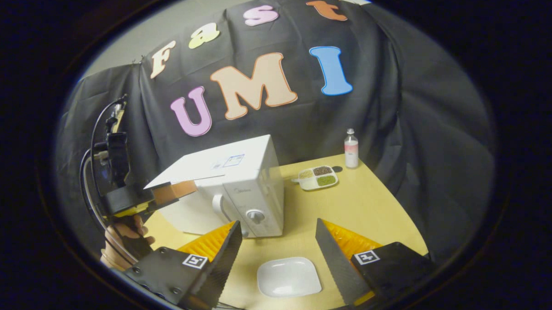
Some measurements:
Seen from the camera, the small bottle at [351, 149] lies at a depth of 535 millimeters.
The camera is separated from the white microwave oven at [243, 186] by 275 millimeters.
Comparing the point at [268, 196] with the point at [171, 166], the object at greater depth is the point at [171, 166].
